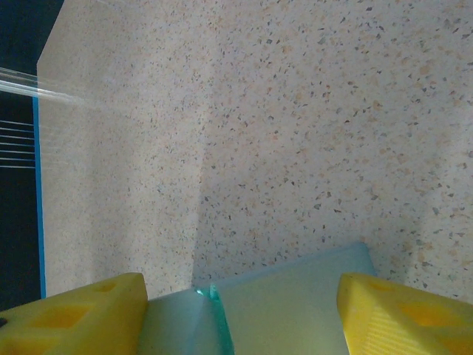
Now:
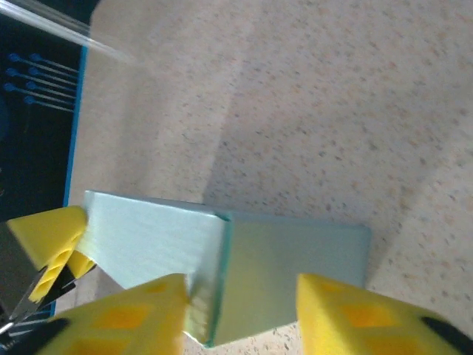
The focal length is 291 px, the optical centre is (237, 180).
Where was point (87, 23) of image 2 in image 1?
[34, 73]
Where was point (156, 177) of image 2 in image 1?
[136, 238]
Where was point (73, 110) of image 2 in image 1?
[34, 166]
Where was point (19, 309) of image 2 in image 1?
out of view
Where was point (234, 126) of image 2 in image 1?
[213, 178]
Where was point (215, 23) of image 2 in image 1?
[170, 67]
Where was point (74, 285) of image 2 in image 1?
out of view
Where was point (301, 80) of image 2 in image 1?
[277, 126]
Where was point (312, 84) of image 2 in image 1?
[291, 129]
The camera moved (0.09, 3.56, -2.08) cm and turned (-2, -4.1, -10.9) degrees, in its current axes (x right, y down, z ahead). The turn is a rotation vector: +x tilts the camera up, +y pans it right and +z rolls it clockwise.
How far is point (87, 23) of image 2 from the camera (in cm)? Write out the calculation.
In image 1: (34, 73)
Lens distortion: small
Corrected for the turn = (34, 73) rotated by (2, 4.1, 10.9) degrees = (84, 33)
Parallax in y = 33 - 23 = 10 px
Pixels from centre = 33 - 180 = -147 px
Depth = (focal length × move down - pixels from centre × move ahead) / parallax = (291 × 3.56 - (-147) × (-2.08)) / 10 = (1035.96 - 305.76) / 10 = 730.2 / 10 = 73.0 cm
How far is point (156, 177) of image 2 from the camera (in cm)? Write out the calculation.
In image 1: (136, 238)
Lens distortion: small
Corrected for the turn = (136, 238) rotated by (2, 4.1, 10.9) degrees = (151, 209)
Parallax in y = 209 - 177 = 32 px
Pixels from centre = 209 - 180 = 29 px
Depth = (focal length × move down - pixels from centre × move ahead) / parallax = (291 × 3.56 - 29 × (-2.08)) / 32 = (1035.96 - (-60.32)) / 32 = 1096.28 / 32 = 34.3 cm
